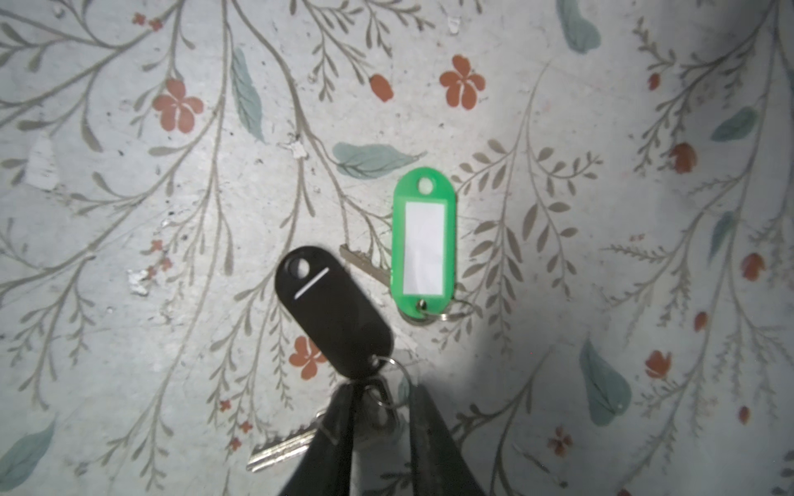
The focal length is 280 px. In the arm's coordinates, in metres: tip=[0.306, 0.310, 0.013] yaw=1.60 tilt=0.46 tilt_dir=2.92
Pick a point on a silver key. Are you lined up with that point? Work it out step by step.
Silver key: at (283, 447)
Going straight down, the gripper lands at: (377, 391)
Error right in the image ≈ -0.034 m
Error up in the image ≈ -0.017 m
Image right, in the arm's axes = (cos(yaw), sin(yaw)) = (cos(1.60), sin(1.60)) = (-0.029, 1.000)
Image up, in the arm's axes = (-sin(yaw), cos(yaw)) = (-1.000, -0.029)
Move = error right × image right + error up × image up = -0.034 × (-0.029, 1.000) + (-0.017) × (-1.000, -0.029) = (0.018, -0.034) m
Goal = tip + move = (0.306, 0.310) + (0.018, -0.034) = (0.324, 0.276) m
Length of the move = √(0.018² + (-0.034)²) = 0.038 m
Lined up (within 0.02 m)? 0.038 ≥ 0.02, so no
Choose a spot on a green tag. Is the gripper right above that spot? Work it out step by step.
Green tag: at (424, 245)
Going straight down, the gripper lands at: (377, 391)
Error right in the image ≈ 0.015 m
Error up in the image ≈ 0.050 m
Image right, in the arm's axes = (cos(yaw), sin(yaw)) = (cos(1.60), sin(1.60)) = (-0.029, 1.000)
Image up, in the arm's axes = (-sin(yaw), cos(yaw)) = (-1.000, -0.029)
Move = error right × image right + error up × image up = 0.015 × (-0.029, 1.000) + 0.050 × (-1.000, -0.029) = (-0.050, 0.014) m
Goal = tip + move = (0.306, 0.310) + (-0.050, 0.014) = (0.256, 0.324) m
Length of the move = √((-0.050)² + 0.014²) = 0.052 m
Lined up (within 0.02 m)? 0.052 ≥ 0.02, so no
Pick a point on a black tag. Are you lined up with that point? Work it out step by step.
Black tag: at (333, 309)
Going straight down, the gripper lands at: (377, 391)
Error right in the image ≈ -0.015 m
Error up in the image ≈ 0.028 m
Image right, in the arm's axes = (cos(yaw), sin(yaw)) = (cos(1.60), sin(1.60)) = (-0.029, 1.000)
Image up, in the arm's axes = (-sin(yaw), cos(yaw)) = (-1.000, -0.029)
Move = error right × image right + error up × image up = -0.015 × (-0.029, 1.000) + 0.028 × (-1.000, -0.029) = (-0.028, -0.016) m
Goal = tip + move = (0.306, 0.310) + (-0.028, -0.016) = (0.278, 0.294) m
Length of the move = √((-0.028)² + (-0.016)²) = 0.032 m
Lined up (within 0.02 m)? 0.032 ≥ 0.02, so no
